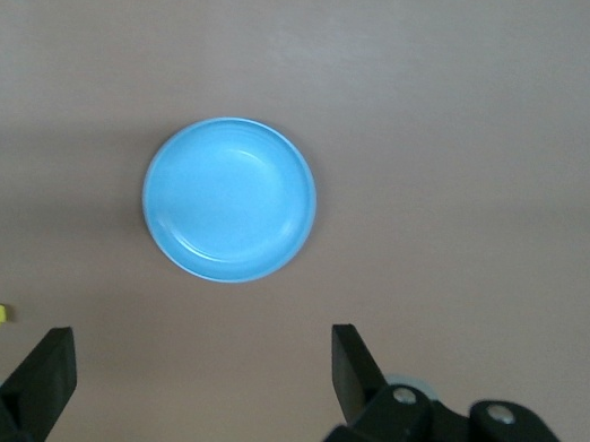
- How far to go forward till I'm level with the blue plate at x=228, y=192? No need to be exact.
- About 36 cm along the axis.
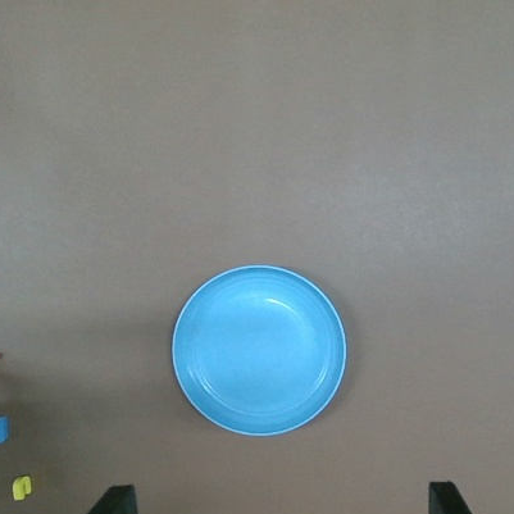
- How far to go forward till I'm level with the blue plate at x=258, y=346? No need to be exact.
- About 42 cm along the axis.
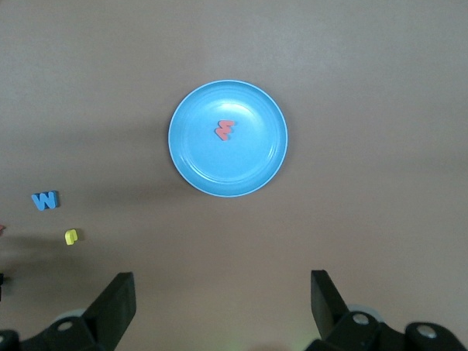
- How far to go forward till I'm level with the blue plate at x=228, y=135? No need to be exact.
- About 36 cm along the axis.
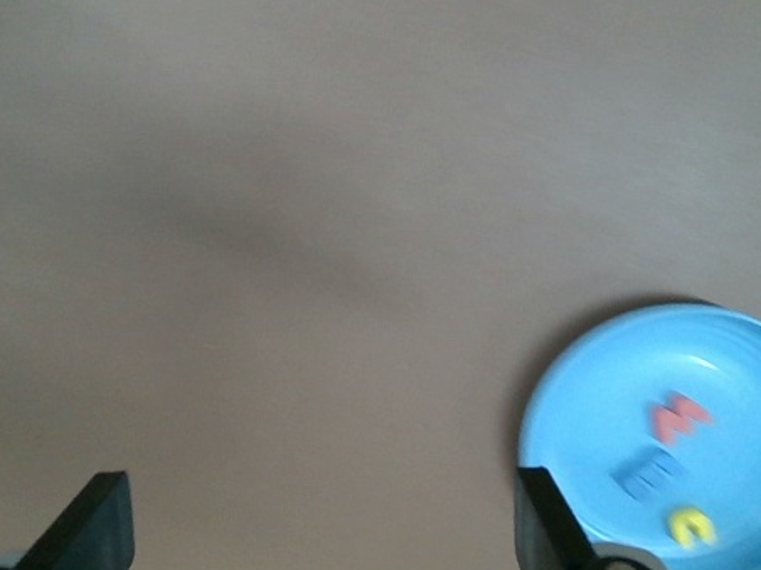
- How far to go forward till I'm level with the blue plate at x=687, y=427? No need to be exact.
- About 25 cm along the axis.
